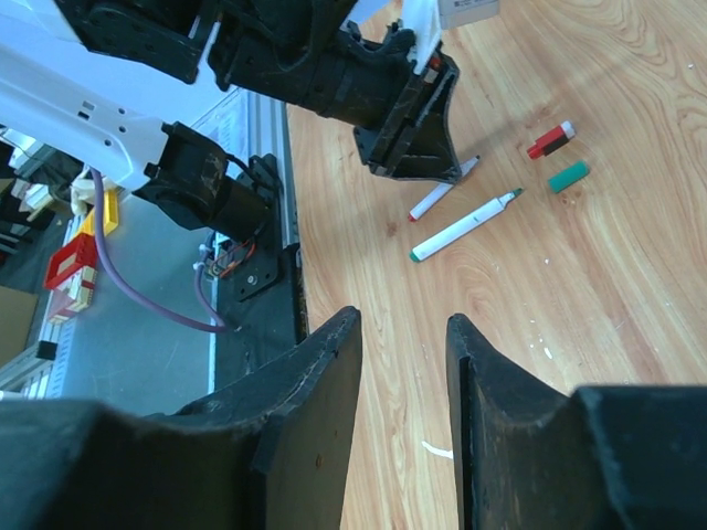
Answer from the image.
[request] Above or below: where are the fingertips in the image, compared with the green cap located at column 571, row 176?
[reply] below
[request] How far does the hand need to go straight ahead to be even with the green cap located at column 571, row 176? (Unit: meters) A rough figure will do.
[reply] 0.21
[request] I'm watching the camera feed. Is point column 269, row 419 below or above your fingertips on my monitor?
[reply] below
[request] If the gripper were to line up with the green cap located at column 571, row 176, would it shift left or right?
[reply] right
